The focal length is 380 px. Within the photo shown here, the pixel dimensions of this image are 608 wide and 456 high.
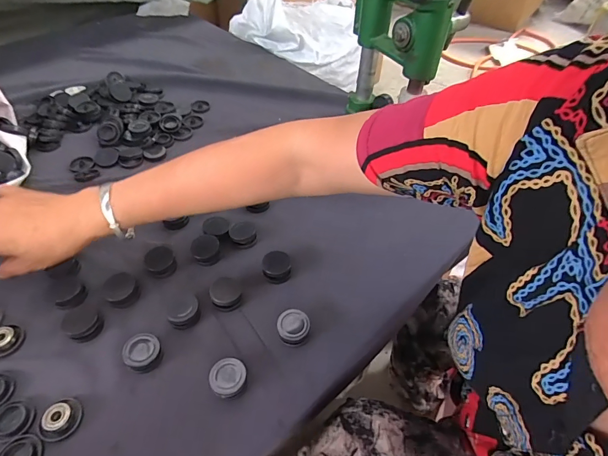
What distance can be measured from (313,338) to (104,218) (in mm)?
235

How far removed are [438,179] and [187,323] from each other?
27.7cm

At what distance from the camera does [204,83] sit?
70.0 cm

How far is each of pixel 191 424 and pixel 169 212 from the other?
19.2 cm

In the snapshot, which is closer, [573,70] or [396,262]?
[573,70]

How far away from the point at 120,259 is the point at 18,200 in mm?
120

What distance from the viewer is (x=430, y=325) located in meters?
0.52

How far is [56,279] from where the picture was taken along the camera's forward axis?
0.42m

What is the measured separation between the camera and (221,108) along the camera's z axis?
2.234 ft

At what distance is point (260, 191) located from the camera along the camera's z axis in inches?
14.72

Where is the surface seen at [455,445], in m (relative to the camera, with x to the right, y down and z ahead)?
(0.156, 0.224, 0.387)

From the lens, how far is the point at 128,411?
1.081ft

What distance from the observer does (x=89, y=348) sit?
366mm

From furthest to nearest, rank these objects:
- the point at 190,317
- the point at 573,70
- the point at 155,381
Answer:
the point at 190,317 → the point at 155,381 → the point at 573,70

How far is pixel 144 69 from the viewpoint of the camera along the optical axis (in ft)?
2.46

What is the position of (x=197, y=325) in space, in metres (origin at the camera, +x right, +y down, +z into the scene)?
(-0.109, 0.100, 0.385)

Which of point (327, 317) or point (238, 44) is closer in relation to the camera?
point (327, 317)

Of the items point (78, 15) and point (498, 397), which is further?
point (78, 15)

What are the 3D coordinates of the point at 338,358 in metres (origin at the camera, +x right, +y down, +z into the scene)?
(0.035, 0.133, 0.380)

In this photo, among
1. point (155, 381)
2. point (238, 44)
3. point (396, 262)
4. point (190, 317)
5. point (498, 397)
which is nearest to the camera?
point (498, 397)

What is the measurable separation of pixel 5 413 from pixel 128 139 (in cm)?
40.2

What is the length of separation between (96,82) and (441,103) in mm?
692

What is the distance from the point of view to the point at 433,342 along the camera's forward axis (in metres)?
0.53
